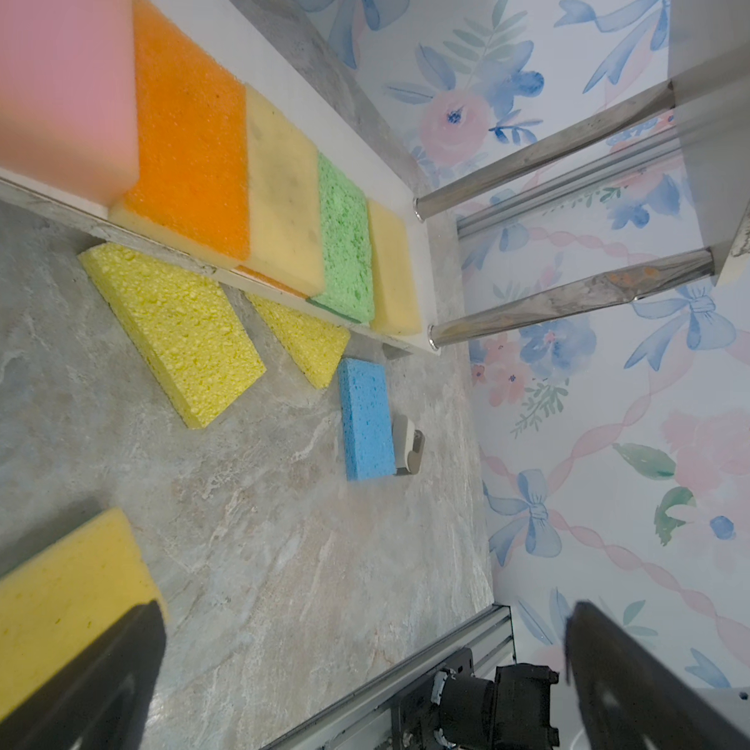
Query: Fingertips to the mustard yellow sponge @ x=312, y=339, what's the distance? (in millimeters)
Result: 317 millimeters.
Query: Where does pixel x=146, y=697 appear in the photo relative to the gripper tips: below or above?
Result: Below.
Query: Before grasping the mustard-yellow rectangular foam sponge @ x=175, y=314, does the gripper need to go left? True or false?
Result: True.
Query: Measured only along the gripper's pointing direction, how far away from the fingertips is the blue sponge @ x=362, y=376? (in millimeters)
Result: 353 millimeters.
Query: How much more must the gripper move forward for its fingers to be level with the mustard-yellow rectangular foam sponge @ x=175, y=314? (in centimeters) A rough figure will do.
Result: 21 centimeters.
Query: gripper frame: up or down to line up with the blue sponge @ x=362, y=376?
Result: Down.
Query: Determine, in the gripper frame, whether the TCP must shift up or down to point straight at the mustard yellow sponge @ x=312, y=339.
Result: Down.
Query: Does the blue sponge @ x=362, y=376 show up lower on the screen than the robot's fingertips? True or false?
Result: False.
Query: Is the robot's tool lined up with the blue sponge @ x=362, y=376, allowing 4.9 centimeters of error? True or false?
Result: False.
